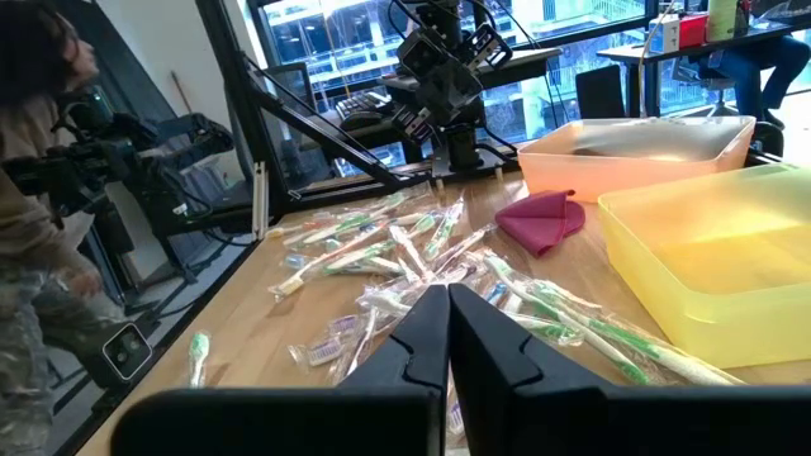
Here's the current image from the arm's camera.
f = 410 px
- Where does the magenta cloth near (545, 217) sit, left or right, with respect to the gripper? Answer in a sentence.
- Relative to my fingers, the magenta cloth is on my right.
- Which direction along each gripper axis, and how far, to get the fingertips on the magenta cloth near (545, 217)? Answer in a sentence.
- The hand-frame displacement from the fingertips to the magenta cloth near (545, 217) is 0.153 m to the right, 0.112 m down and 0.389 m forward.
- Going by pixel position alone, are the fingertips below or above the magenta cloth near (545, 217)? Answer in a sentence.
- The fingertips appear below the magenta cloth near (545, 217) in the frame.
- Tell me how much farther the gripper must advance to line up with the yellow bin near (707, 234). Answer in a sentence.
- Along the tool axis, the yellow bin near (707, 234) sits beyond the tool tip by 0.285 m.
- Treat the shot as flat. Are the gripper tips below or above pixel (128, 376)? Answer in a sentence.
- In the shot, the gripper tips are above pixel (128, 376).
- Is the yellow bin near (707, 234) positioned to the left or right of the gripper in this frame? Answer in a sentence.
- The lateral correction needed for the yellow bin near (707, 234) is to the right.
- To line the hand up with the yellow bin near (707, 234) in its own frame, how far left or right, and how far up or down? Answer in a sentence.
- In the tool frame, pointing the fingers straight at the yellow bin near (707, 234) calls for a shift of 0.284 m to the right and 0.095 m down.
